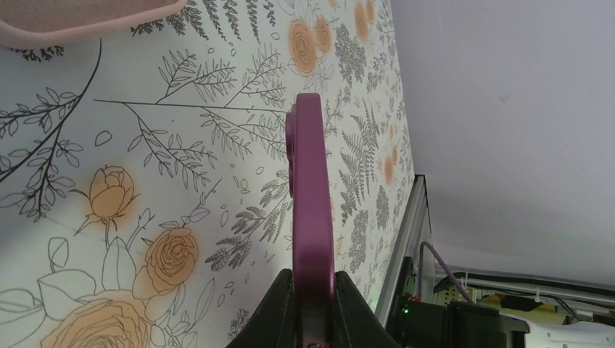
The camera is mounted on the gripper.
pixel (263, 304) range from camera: 7 centimeters
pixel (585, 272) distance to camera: 65 centimeters
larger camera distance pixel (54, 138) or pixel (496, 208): pixel (496, 208)
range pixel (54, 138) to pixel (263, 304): 9 centimeters
